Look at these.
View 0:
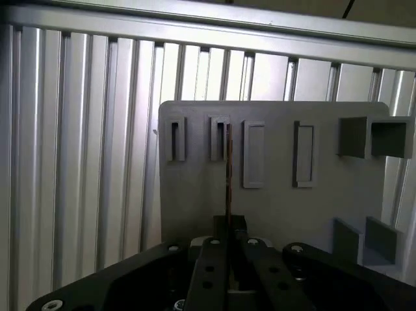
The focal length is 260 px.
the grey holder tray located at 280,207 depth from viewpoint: 23.4 cm
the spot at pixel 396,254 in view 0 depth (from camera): 20.6 cm
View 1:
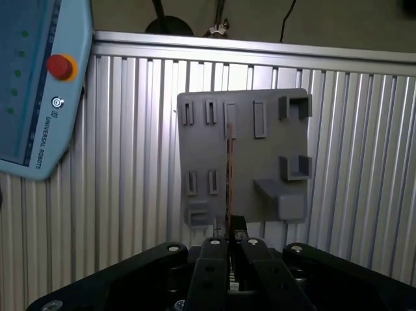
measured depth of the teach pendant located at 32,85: 36.3 cm
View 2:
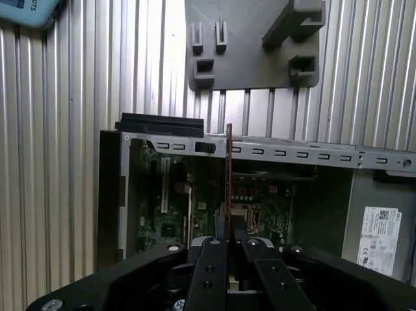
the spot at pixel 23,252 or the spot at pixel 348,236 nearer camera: the spot at pixel 348,236
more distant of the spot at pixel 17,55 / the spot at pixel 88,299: the spot at pixel 17,55
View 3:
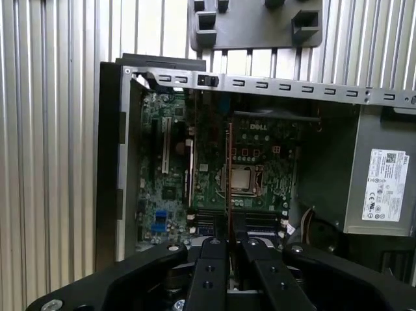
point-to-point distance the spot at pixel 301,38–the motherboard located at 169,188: 30.8 cm
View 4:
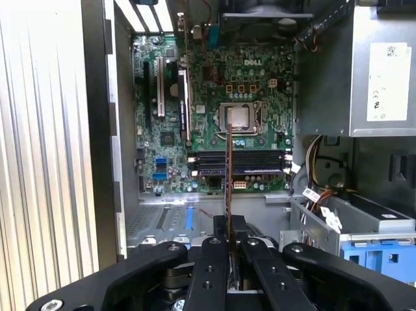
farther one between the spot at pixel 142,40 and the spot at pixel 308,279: the spot at pixel 142,40
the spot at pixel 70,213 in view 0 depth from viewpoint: 23.4 cm
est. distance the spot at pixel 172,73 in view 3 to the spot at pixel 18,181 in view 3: 34.8 cm
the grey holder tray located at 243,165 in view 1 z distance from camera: 41.6 cm
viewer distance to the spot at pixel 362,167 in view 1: 43.2 cm
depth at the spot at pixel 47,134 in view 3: 40.6 cm
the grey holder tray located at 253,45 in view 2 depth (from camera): 39.4 cm
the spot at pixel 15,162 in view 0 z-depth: 22.9 cm
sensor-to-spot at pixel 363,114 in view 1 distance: 42.2 cm
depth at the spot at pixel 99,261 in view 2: 25.9 cm
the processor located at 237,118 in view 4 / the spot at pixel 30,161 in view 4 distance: 34.0 cm
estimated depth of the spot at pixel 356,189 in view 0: 23.6 cm
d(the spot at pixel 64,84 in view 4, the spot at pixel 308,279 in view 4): 42.8 cm
